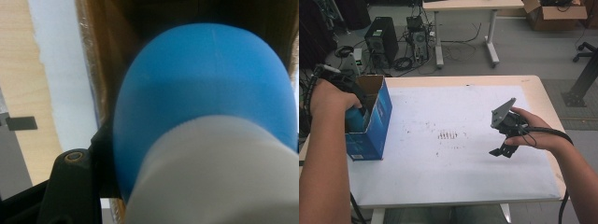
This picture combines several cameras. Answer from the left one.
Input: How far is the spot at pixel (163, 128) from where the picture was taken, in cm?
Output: roughly 7.6cm
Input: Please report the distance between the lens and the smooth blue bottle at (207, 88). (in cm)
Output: roughly 7.4cm
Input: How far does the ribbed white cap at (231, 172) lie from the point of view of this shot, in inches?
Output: roughly 2.0in
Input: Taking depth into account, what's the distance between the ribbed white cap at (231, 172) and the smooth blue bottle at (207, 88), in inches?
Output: roughly 1.3in
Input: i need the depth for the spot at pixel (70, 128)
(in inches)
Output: roughly 12.2in
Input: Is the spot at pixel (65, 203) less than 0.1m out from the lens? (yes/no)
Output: yes
